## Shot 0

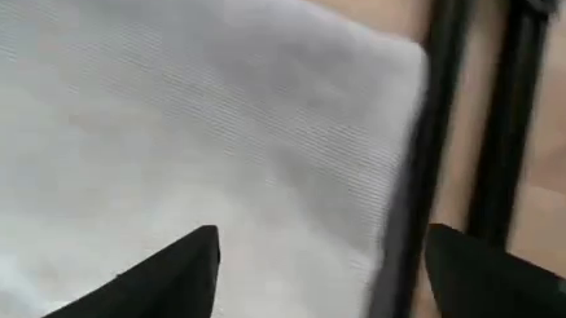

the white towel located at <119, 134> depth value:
0.220 meters.
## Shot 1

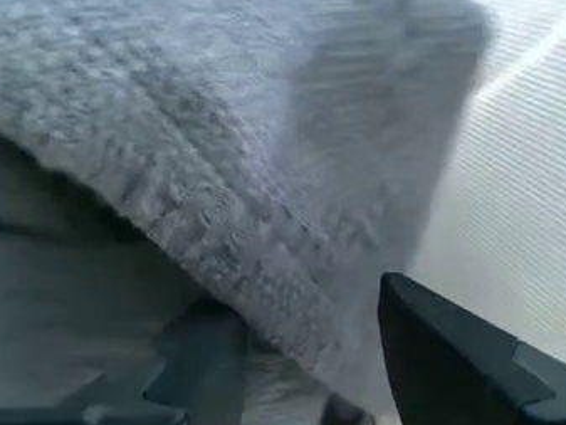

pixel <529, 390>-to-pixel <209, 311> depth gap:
0.023 meters.
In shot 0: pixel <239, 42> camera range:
0.235 meters.
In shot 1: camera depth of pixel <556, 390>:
0.063 meters.
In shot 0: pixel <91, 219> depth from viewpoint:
0.214 meters.
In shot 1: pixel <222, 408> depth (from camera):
0.073 meters.
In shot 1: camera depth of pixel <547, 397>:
0.061 meters.
